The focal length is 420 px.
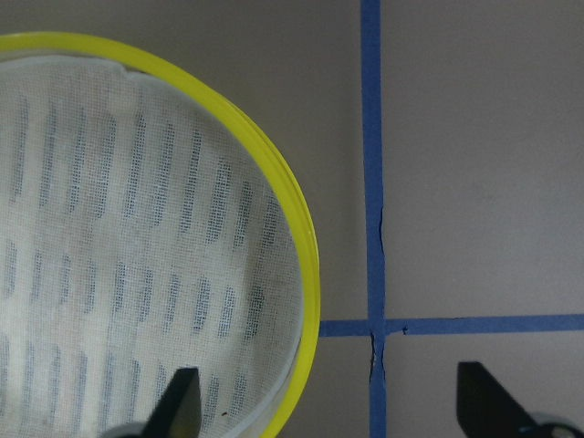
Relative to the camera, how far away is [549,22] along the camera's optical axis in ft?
0.697

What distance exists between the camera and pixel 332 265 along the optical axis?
23.4cm

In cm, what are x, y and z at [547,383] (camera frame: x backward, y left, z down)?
(-24.4, -14.6, 9.8)

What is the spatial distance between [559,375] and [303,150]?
0.647ft

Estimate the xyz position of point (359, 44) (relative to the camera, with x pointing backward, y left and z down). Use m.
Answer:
(-0.215, -0.031, -0.088)

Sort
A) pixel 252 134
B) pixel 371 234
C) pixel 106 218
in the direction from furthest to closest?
pixel 371 234
pixel 106 218
pixel 252 134

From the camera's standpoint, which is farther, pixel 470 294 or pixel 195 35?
pixel 470 294

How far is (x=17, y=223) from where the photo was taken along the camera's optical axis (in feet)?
0.678

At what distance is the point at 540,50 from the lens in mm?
215

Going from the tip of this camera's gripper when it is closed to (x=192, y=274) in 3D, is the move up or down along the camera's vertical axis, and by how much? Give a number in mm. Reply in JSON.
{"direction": "up", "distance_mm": 31}

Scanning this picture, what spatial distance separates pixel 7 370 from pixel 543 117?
31.0cm

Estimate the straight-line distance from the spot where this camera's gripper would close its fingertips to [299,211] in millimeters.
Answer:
63

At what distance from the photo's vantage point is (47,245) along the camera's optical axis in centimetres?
20.8

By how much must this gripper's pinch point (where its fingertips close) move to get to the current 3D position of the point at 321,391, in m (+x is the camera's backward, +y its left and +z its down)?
(-0.086, -0.003, 0.042)

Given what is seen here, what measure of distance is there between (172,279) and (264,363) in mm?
63

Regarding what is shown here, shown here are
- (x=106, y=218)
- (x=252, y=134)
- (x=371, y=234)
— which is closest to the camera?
(x=252, y=134)

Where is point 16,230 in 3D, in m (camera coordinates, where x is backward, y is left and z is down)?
(-0.207, 0.138, 0.007)

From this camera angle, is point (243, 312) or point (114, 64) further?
point (243, 312)

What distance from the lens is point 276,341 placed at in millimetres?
212

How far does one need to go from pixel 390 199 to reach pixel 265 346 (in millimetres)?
101

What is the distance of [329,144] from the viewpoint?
22.3 cm

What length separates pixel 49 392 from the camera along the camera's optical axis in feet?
0.724

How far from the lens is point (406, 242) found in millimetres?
232

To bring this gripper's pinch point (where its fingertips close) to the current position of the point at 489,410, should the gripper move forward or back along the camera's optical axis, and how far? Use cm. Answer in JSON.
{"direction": "back", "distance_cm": 3.9}

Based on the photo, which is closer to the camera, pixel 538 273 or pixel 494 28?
pixel 494 28

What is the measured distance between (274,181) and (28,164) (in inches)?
4.95

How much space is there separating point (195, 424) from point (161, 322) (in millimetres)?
85
